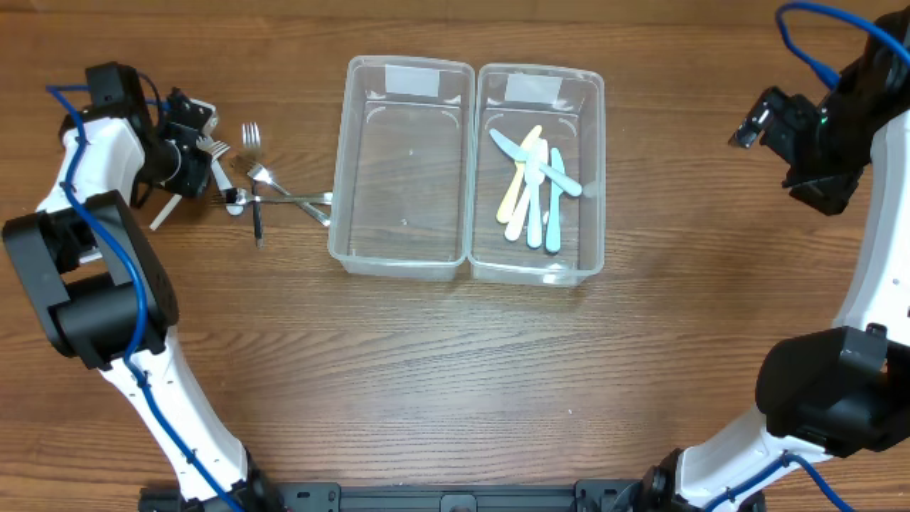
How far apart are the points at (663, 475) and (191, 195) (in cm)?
68.2
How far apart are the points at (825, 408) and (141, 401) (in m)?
0.567
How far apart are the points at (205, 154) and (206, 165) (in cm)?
1.6
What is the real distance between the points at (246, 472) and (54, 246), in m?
0.295
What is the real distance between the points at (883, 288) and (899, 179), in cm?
8.8
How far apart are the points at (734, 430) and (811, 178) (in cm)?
26.8
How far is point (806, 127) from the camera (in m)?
0.646
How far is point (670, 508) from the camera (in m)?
0.693
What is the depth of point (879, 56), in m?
0.577
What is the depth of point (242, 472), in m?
0.674
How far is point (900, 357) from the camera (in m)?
0.461
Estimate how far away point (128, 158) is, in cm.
65.3
